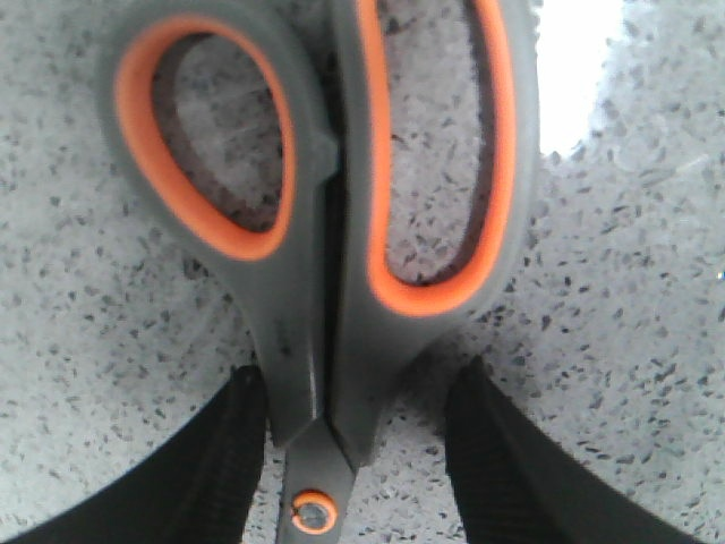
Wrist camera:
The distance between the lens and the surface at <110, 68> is 9.9 cm.
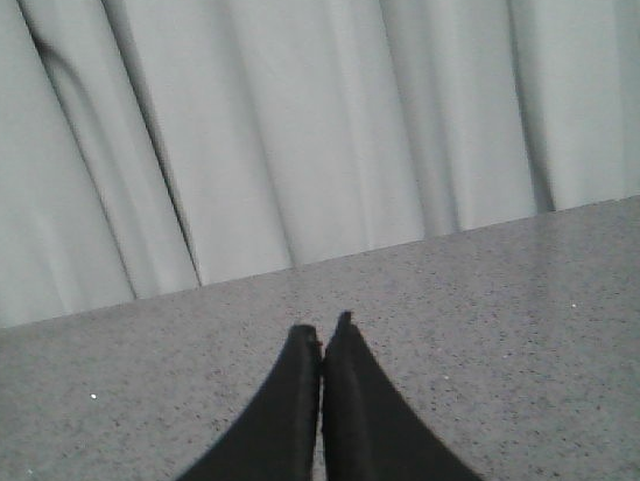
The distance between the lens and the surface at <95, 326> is 60.5 cm.
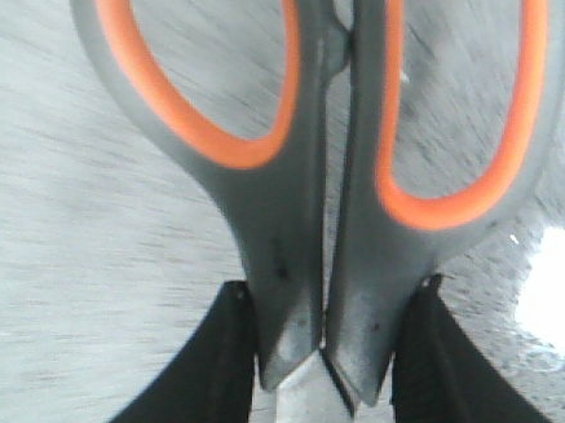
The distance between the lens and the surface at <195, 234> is 22.6 cm.
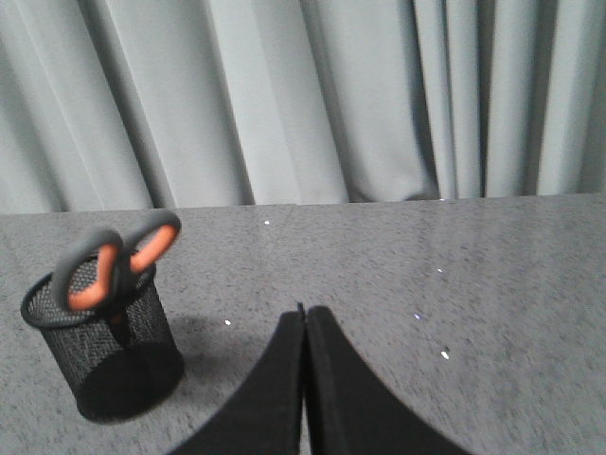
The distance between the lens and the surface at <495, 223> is 50.1 cm.
